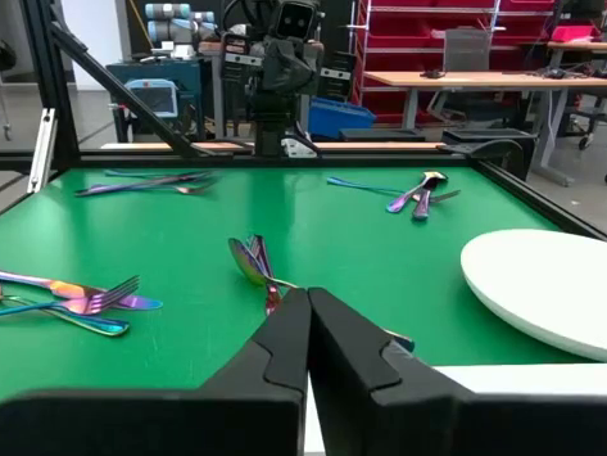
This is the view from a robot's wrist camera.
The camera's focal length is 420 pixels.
pixel column 366, row 75 behind pixel column 236, row 320 (depth) (m): 3.00
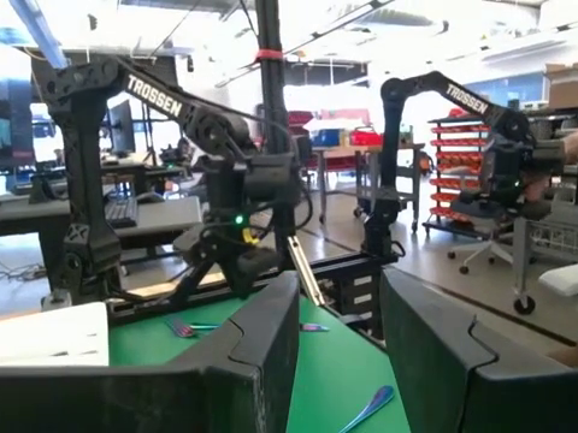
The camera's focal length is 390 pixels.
pixel column 92, row 17 behind pixel column 216, row 279 (depth) (m): 4.29
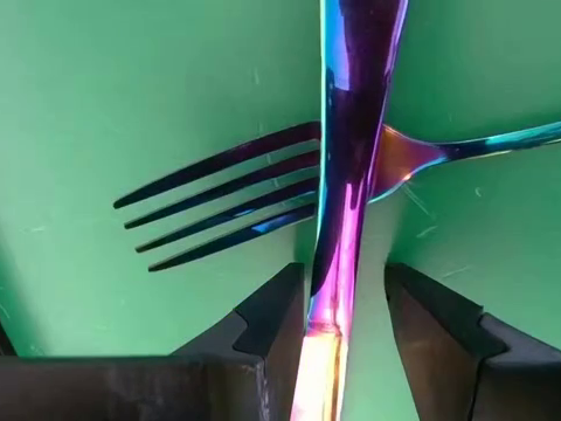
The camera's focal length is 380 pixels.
pixel column 127, row 223 behind pixel column 457, row 246 (depth) (m): 0.02
